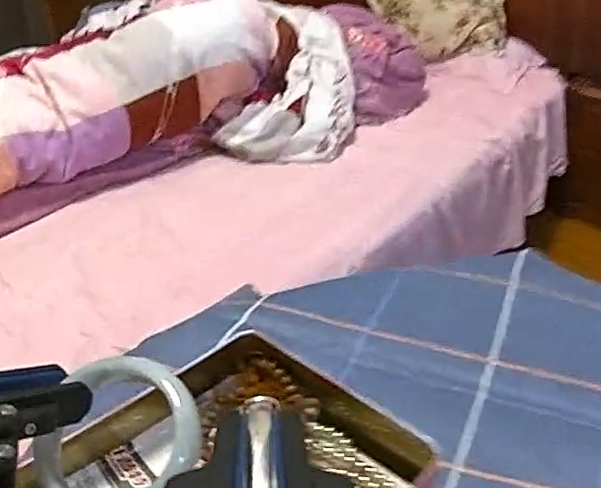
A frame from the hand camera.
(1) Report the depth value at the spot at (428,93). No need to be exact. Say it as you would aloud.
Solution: one hundred forty-three centimetres
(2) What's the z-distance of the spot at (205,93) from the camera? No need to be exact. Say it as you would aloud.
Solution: one hundred four centimetres
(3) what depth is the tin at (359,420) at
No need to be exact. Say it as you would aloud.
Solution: twenty-nine centimetres
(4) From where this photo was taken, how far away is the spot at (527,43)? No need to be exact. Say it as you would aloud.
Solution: one hundred sixty-four centimetres
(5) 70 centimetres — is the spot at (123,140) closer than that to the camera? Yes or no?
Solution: no
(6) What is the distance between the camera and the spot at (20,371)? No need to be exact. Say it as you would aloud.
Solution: twenty-one centimetres
